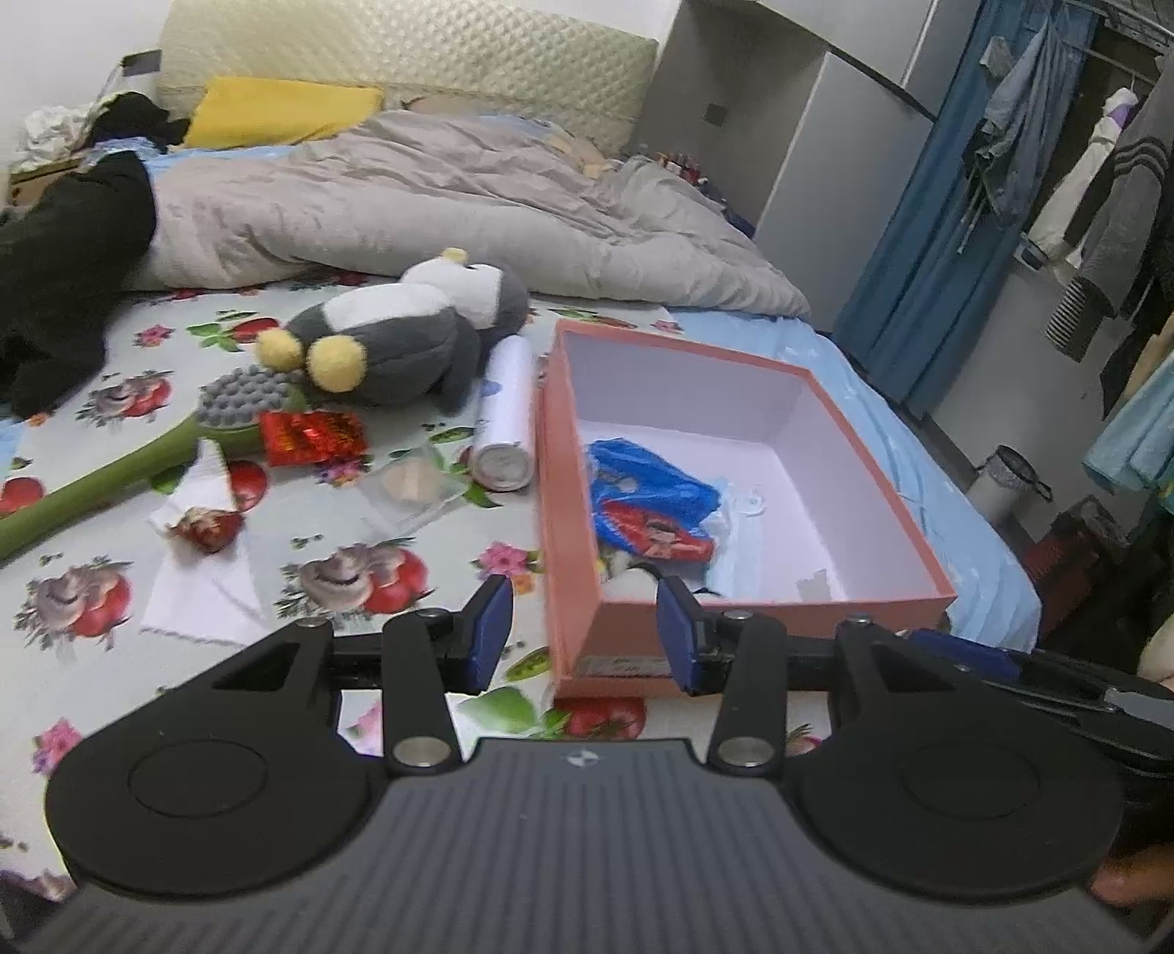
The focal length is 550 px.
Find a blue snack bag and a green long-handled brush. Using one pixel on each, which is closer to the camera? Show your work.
Blue snack bag: at (650, 508), depth ≈ 48.6 cm
Green long-handled brush: at (230, 409), depth ≈ 42.1 cm
Comparison: 42.1 < 48.6
Closer to the camera: green long-handled brush
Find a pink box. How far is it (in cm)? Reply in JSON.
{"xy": [731, 415], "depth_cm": 64.1}
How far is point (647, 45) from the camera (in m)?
1.642
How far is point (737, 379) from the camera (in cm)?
60.9
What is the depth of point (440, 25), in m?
1.395
